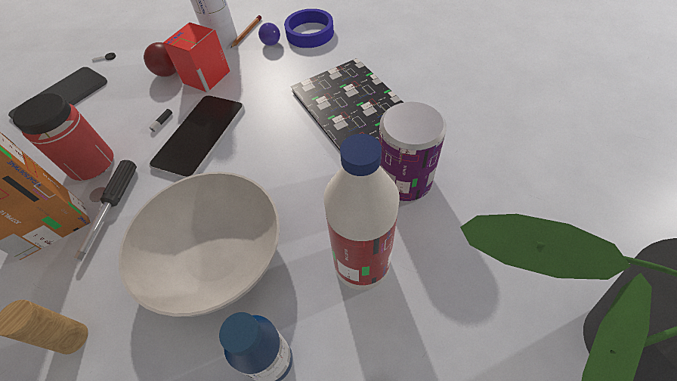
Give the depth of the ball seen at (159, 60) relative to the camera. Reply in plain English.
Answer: Its depth is about 61.2 cm.
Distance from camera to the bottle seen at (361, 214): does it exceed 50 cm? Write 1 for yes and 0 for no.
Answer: 0
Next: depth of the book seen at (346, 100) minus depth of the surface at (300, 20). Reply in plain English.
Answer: That's about -13.9 cm.
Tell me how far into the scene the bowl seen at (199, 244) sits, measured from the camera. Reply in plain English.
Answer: I'd say 45.5 cm.
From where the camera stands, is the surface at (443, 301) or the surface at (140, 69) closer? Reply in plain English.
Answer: That's the surface at (443, 301).
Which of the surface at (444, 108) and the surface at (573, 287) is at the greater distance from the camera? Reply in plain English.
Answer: I think the surface at (444, 108).
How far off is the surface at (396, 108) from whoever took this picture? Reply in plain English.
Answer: Maybe 42.1 cm.
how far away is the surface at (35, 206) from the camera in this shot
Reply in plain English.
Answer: Close to 42.7 cm.
